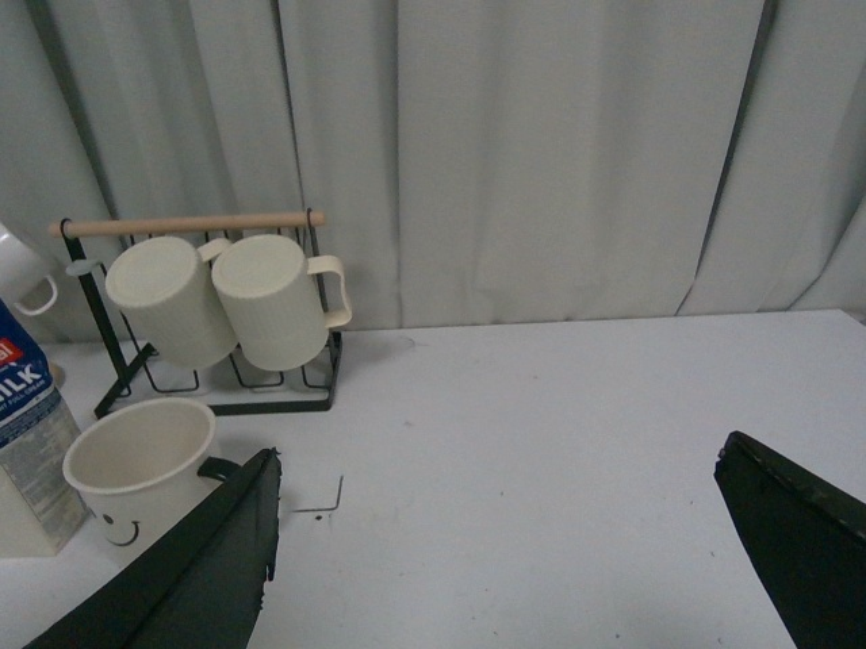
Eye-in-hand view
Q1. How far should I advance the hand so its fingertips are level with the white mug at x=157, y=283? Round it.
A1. about 31 cm

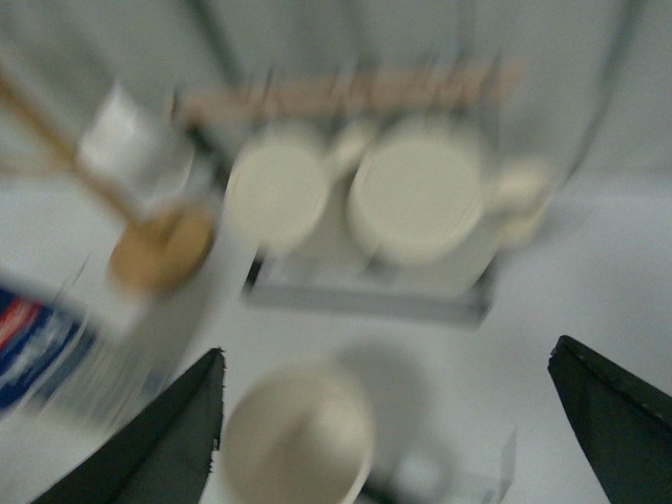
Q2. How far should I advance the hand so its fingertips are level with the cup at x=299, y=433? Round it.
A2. about 10 cm

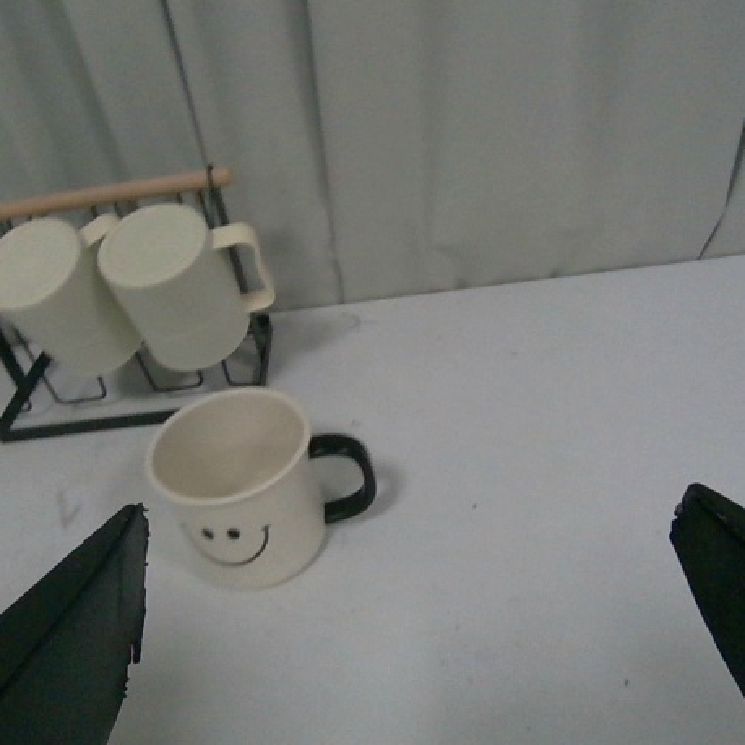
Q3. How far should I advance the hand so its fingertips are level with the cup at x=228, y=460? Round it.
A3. about 26 cm

